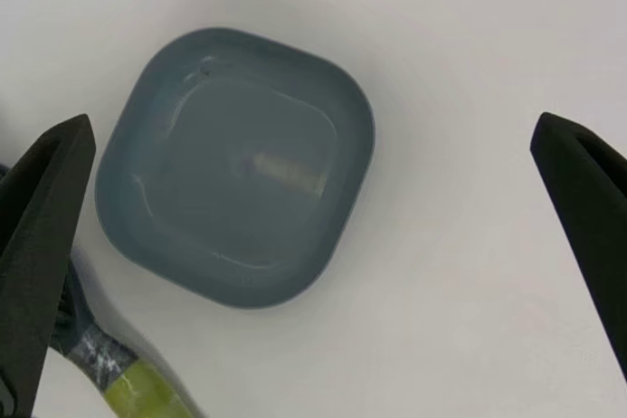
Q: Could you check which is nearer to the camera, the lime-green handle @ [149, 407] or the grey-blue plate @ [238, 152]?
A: The lime-green handle.
